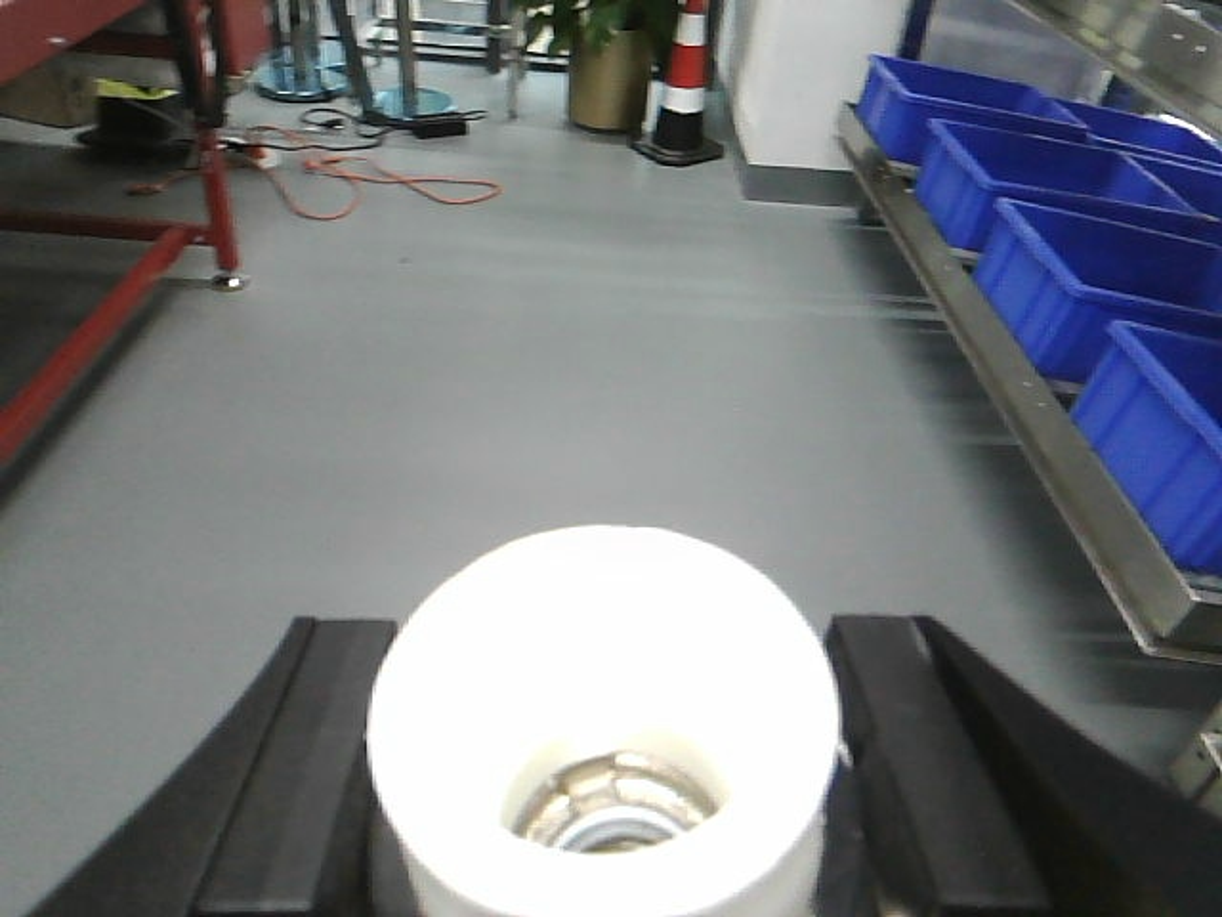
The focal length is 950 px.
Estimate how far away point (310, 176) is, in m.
2.818
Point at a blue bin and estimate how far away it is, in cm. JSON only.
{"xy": [1148, 411], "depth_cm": 132.8}
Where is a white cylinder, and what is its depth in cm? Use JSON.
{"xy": [592, 640], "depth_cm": 11.7}
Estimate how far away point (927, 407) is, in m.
2.051
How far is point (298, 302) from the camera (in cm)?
223.4
